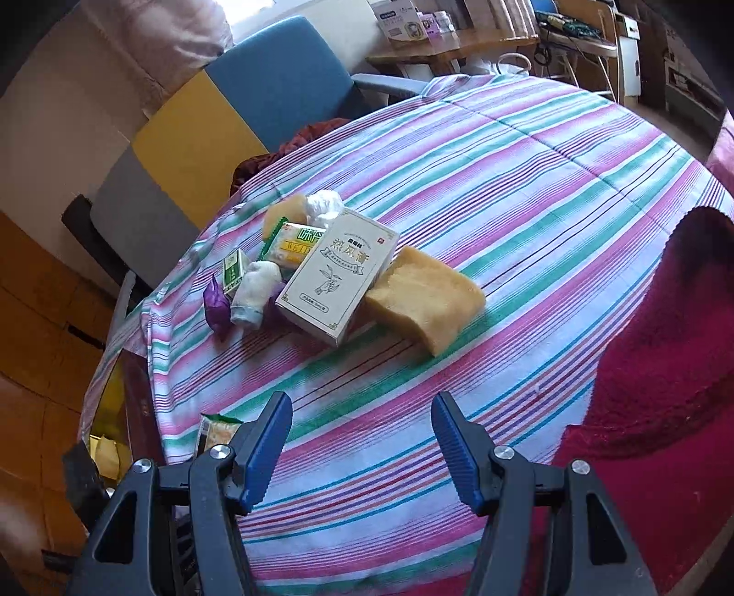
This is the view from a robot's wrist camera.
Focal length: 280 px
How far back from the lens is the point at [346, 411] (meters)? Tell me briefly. In this image, the depth of the point at [346, 411] is roughly 0.202 meters.
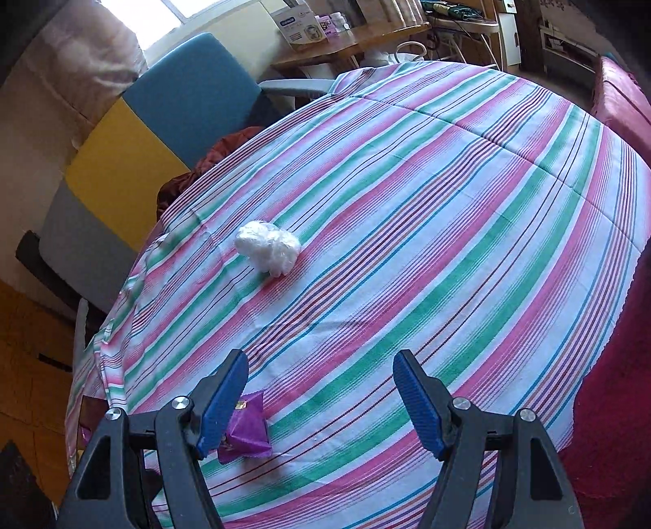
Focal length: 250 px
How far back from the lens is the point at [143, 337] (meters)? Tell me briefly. In this image, the depth of the point at [143, 337] is roughly 0.298 meters.
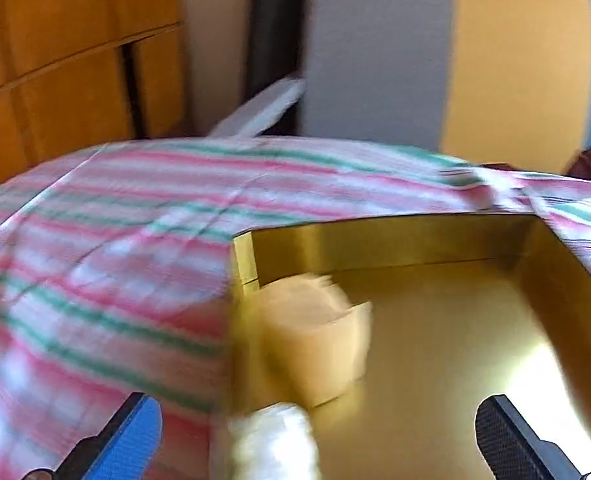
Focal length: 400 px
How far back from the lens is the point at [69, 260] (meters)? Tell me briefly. In this image, the depth of the point at [69, 260] is roughly 0.378 meters.
